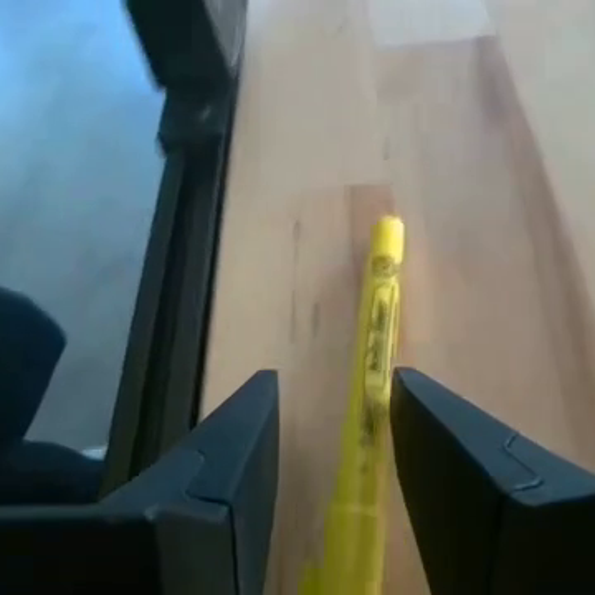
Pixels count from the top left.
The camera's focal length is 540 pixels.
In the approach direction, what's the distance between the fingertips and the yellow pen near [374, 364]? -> About 9 millimeters, forward only.
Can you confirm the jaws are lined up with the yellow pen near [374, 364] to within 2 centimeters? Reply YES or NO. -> YES.
